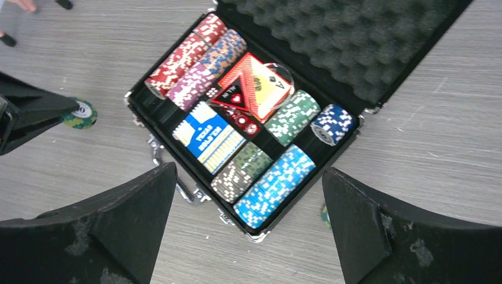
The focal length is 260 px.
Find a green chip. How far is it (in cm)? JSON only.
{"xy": [80, 119], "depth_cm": 29.4}
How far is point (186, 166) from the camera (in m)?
0.35
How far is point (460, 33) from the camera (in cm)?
34.5
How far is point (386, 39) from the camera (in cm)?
24.3
